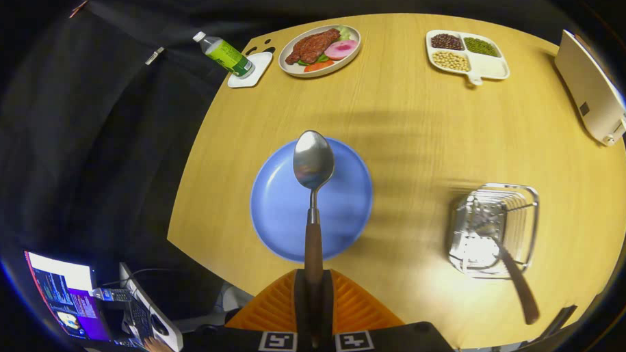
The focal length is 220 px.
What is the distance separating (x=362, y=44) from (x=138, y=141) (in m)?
0.88

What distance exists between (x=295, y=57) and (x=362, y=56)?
0.16 meters

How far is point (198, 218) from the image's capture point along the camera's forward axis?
18.12 inches

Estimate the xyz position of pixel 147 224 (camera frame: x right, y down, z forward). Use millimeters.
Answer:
(-731, 234, 769)

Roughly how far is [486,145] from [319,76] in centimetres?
35.6

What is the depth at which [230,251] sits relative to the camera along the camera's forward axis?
1.284 ft

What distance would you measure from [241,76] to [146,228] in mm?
817

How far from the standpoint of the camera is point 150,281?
762 mm

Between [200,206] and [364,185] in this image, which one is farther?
[200,206]

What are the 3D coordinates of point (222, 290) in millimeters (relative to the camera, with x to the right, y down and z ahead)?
(-585, 835, 1174)

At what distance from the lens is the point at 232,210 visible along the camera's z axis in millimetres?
419

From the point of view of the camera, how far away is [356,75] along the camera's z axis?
39.3 cm

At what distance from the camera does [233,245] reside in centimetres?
39.2

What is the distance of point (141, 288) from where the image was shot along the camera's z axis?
59.9 cm

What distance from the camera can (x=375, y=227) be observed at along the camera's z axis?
0.29m

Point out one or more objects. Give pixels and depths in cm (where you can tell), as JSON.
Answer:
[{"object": "blue plate", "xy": [283, 204], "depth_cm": 36.1}, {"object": "bench", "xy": [412, 128], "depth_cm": 31.3}, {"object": "spoon", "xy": [313, 166], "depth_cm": 18.0}, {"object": "laptop", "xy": [71, 303]}, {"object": "fork", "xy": [516, 281]}, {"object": "food plate", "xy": [319, 50], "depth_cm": 43.0}]

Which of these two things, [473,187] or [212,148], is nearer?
[473,187]

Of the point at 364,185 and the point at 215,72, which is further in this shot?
the point at 215,72
